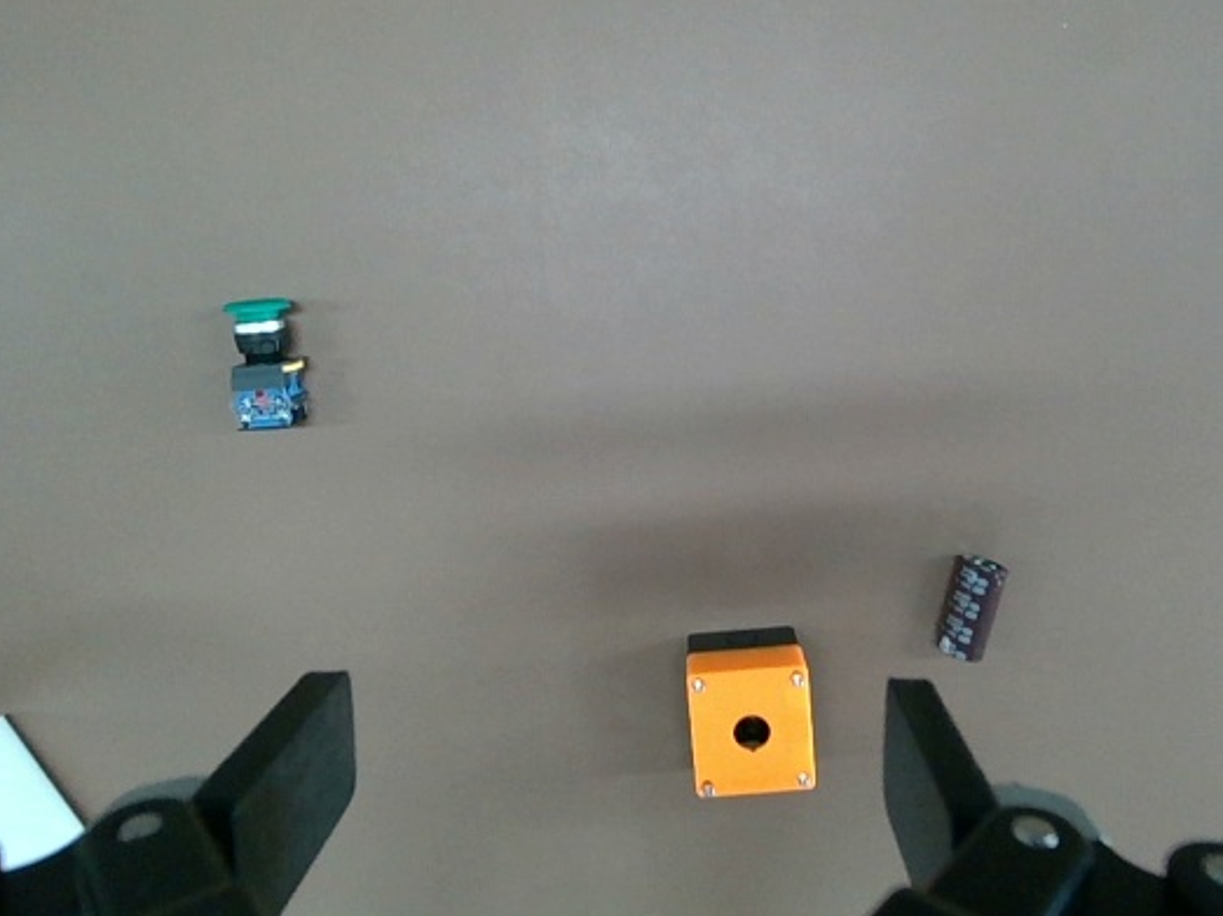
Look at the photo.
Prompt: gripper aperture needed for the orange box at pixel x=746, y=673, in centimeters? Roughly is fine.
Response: 7

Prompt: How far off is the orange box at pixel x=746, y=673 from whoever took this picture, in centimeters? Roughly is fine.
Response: 54

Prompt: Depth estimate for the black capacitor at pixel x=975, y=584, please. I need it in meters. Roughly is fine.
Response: 0.58

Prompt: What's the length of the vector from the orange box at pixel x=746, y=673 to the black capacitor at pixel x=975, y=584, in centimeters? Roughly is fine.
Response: 16

